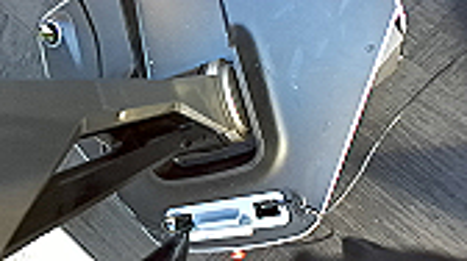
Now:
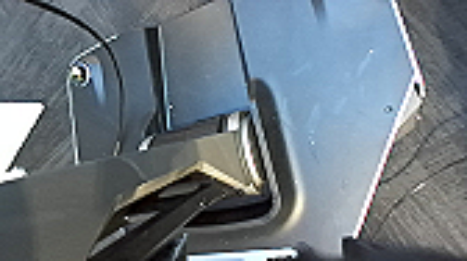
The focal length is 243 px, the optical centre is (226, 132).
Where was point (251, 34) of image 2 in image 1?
out of view
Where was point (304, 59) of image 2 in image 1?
out of view
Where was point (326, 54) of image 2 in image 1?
out of view
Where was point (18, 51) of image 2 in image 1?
out of view
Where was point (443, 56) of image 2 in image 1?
out of view
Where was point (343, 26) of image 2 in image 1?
out of view
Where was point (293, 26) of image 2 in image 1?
out of view
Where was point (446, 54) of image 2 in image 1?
out of view
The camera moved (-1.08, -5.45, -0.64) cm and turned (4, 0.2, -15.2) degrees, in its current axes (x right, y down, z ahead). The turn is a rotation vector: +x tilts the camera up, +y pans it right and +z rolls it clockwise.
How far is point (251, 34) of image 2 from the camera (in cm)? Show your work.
Match in image 1: out of view, so can't triangulate
Depth ≈ 39.5 cm
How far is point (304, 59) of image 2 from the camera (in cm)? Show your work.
Match in image 1: out of view, so can't triangulate
Depth ≈ 35.7 cm
